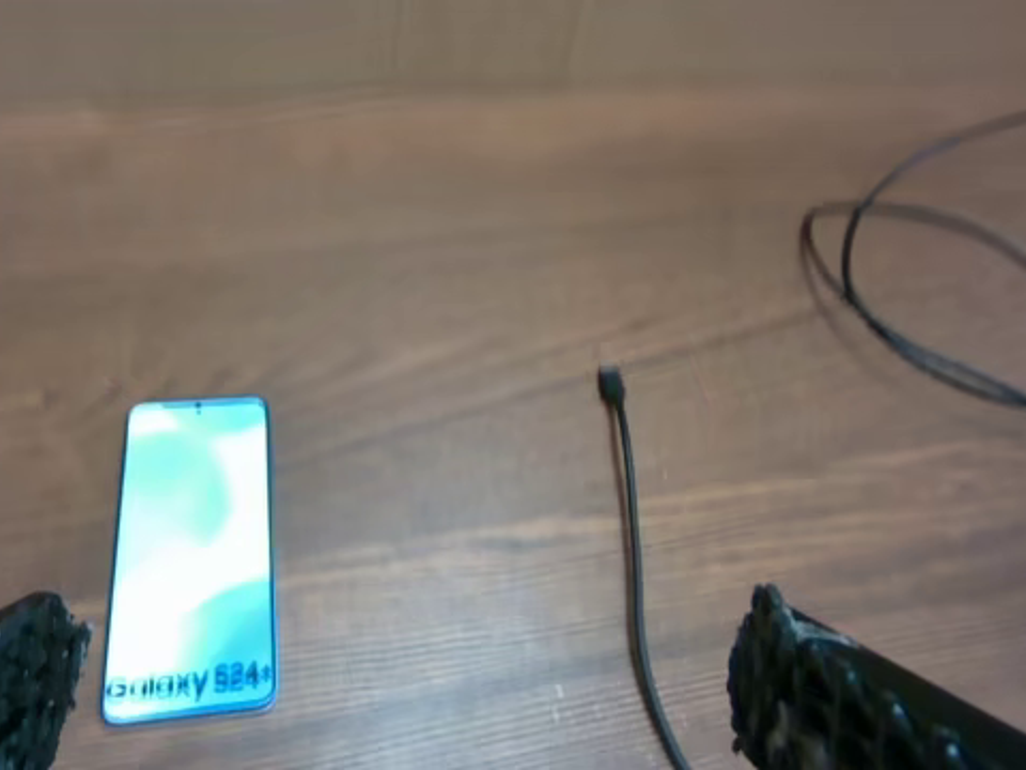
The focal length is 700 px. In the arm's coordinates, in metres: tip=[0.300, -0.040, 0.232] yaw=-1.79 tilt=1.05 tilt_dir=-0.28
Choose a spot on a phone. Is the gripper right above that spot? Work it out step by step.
Phone: pixel (191, 655)
Where the gripper would land: below the picture
Error right in the picture: about -0.070 m
Error up in the picture: about 0.046 m
Picture right, in the arm's axes = (cos(yaw), sin(yaw)) = (cos(-1.79), sin(-1.79)) = (-0.217, -0.976)
Picture up, in the arm's axes = (-sin(yaw), cos(yaw)) = (0.976, -0.217)
Move = error right * picture right + error up * picture up = -0.070 * (-0.217, -0.976) + 0.046 * (0.976, -0.217) = (0.060, 0.058) m
Goal = tip + move = (0.300, -0.040) + (0.060, 0.058) = (0.360, 0.018) m
Distance to move = sqrt(0.060^2 + 0.058^2) = 0.083 m
Lined up (within 0.02 m)? 0.083 >= 0.02, so no
